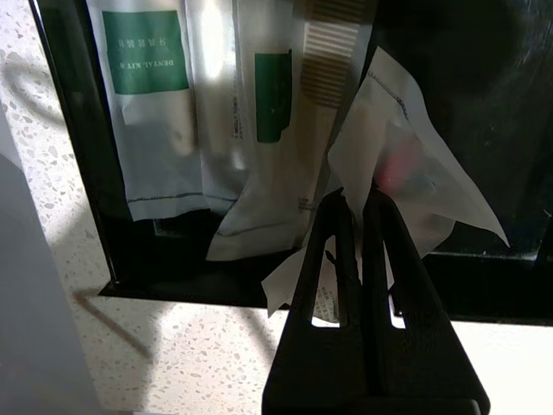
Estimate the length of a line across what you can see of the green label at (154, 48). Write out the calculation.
Actual size ≈ 2.6 cm
Endpoints: (108, 54), (182, 45)
Size in pixels = sqrt((182 - 108)^2 + (54 - 45)^2) = 75 px
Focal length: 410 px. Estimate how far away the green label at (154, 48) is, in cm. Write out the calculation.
Depth = focal length * actual size / size in pixels = 410 * 2.6 / 75 = 14.2 cm
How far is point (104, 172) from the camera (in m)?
0.166
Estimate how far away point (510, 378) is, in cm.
25.8
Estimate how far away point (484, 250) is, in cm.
20.3
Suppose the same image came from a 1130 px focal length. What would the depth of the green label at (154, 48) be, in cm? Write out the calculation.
Depth = focal length * actual size / size in pixels = 1130 * 2.6 / 75 = 39.2 cm
